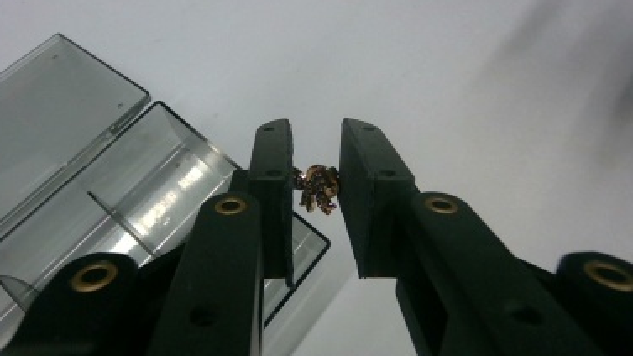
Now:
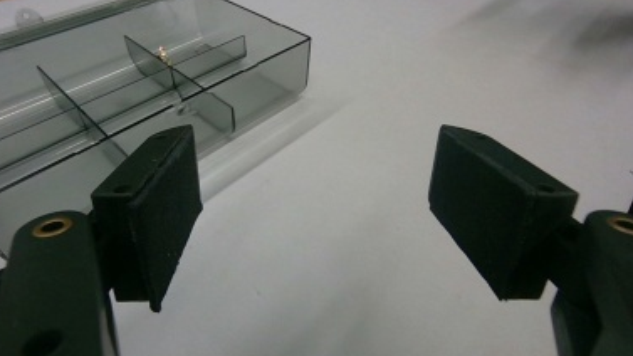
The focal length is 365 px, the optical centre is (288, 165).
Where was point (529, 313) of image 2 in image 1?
out of view
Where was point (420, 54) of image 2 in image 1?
[444, 144]
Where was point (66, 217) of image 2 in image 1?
on the gripper
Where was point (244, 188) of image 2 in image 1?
out of view
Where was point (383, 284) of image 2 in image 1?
out of view
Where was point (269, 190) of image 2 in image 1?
out of view
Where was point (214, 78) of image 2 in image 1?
hidden
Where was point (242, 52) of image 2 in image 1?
hidden
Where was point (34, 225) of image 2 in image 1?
on the gripper
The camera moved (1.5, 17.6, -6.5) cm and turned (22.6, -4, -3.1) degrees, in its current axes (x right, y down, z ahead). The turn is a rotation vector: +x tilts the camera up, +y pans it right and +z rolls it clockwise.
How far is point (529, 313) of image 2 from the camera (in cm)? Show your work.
In image 1: out of view, so can't triangulate
Depth ~ 14.1 cm
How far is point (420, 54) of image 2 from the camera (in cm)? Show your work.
In image 1: (444, 144)
Lens distortion: small
Corrected for the turn = (444, 144) rotated by (-22.6, 4, 3.1) degrees = (483, 305)
Shift in y = 305 - 54 = 251 px
Pixels from centre = 305 - 165 = 140 px
Depth = (focal length * move down - pixels from centre * move ahead) / shift = (365 * 17.6 - 140 * (-6.5)) / 251 = (6424 - (-910)) / 251 = 7334 / 251 = 29.2 cm
